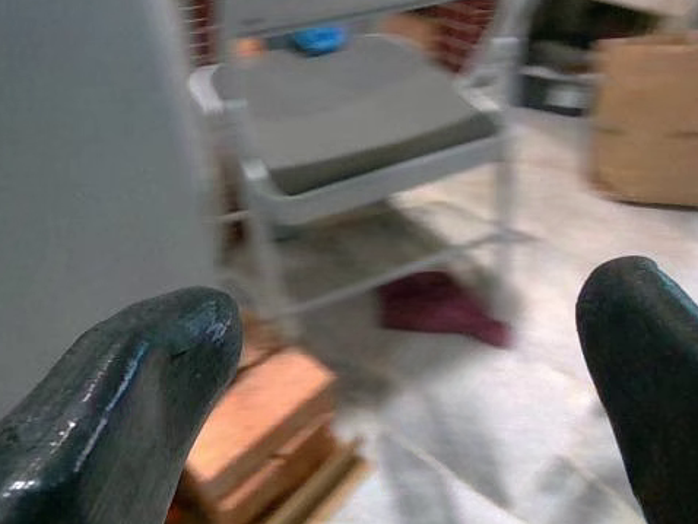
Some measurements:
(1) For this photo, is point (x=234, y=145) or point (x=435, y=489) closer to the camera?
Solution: point (x=234, y=145)
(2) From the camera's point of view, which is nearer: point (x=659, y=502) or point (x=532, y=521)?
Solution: point (x=659, y=502)
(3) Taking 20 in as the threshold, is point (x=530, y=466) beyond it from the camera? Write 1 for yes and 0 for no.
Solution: 1
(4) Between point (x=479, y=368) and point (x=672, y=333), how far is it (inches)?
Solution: 38.6 in
